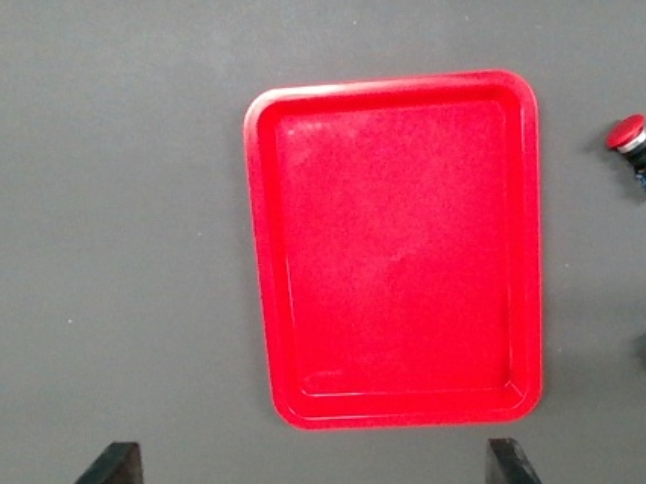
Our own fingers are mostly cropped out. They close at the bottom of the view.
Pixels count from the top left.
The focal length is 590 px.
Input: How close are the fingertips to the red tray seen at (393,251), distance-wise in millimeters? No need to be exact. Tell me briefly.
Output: Something like 423 mm.
